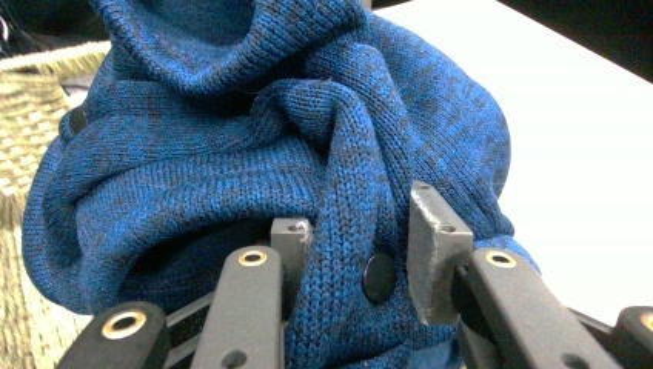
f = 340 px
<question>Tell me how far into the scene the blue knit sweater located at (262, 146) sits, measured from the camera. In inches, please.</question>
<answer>The depth is 3.7 inches.</answer>
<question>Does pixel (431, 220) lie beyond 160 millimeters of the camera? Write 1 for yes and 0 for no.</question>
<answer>0</answer>
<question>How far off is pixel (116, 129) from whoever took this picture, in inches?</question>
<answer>Pixel (116, 129) sits about 3.6 inches away.</answer>
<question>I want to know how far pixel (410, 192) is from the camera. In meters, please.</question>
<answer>Depth: 0.091 meters.</answer>
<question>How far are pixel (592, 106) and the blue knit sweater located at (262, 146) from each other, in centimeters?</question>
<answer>~54.5 centimeters</answer>
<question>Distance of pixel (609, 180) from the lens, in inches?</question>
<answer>15.0 inches or so.</answer>
